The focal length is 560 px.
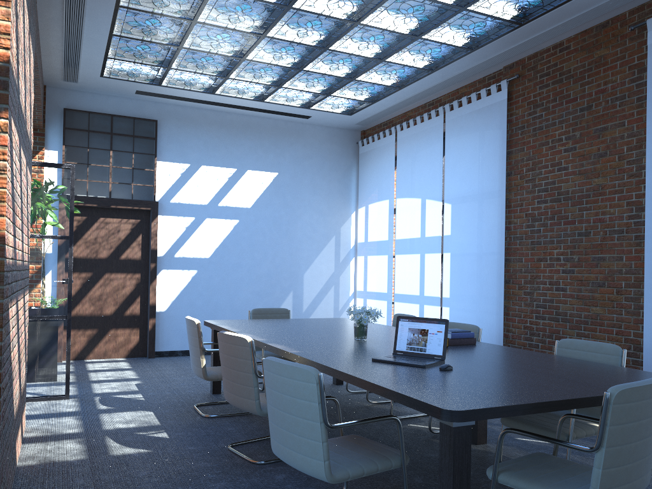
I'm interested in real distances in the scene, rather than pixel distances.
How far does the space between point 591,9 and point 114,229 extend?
22.6 feet

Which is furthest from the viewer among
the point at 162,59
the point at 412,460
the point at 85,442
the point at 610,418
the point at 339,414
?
the point at 162,59

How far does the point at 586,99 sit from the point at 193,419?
5123 mm

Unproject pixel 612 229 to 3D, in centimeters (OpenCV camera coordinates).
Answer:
(285, -37, 562)

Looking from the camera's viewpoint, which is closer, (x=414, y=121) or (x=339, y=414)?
(x=339, y=414)

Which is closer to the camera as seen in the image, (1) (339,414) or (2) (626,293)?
(1) (339,414)

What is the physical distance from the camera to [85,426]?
16.1 ft

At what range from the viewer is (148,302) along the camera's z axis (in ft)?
28.9

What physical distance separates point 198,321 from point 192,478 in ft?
5.84

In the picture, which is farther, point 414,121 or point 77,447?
point 414,121

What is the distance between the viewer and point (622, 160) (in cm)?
553

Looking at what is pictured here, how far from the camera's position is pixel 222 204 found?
366 inches

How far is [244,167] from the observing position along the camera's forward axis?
9.46 metres

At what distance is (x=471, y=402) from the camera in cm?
252

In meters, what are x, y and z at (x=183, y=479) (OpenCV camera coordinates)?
(-0.94, 1.40, 3.71)

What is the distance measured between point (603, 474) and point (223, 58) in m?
6.26

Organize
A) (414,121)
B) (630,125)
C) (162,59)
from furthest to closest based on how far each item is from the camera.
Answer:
(414,121)
(162,59)
(630,125)

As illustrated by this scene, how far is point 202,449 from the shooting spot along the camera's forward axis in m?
4.33

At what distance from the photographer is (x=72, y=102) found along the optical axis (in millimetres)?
8338

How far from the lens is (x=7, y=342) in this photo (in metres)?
2.92

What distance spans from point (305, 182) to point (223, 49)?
3482 mm

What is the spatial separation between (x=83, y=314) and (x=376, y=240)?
4802mm

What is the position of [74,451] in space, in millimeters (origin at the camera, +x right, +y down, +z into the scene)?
(-1883, 1385, 4229)
